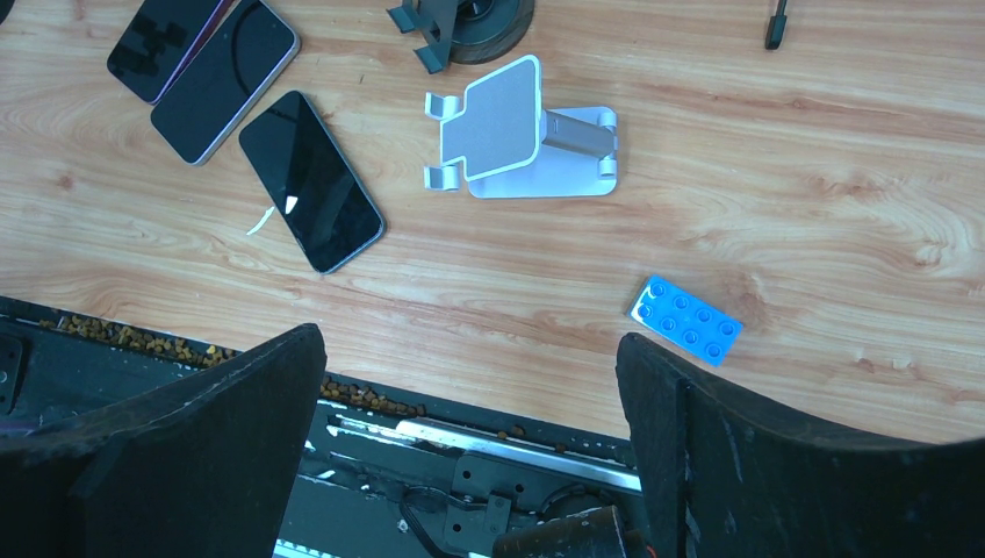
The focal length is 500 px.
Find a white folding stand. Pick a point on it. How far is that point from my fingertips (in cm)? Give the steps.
Where the fingertips would meet: pixel (467, 336), depth ≈ 14.9 cm
White folding stand: pixel (531, 151), depth ≈ 28.3 cm
Forward = object depth − fingertip depth = 28.3 − 14.9 = 13.4 cm
Right of the fingertips ≈ 3.1 cm
Down from the fingertips ≈ -8.8 cm
Straight-line distance = √(forward² + right² + down²) = √(13.4² + 3.1² + (-8.8)²) = 16.3 cm
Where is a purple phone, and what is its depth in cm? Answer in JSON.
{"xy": [172, 26], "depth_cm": 43.6}
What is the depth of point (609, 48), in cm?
37.5
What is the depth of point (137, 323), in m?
0.44
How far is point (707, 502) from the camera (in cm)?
8.5
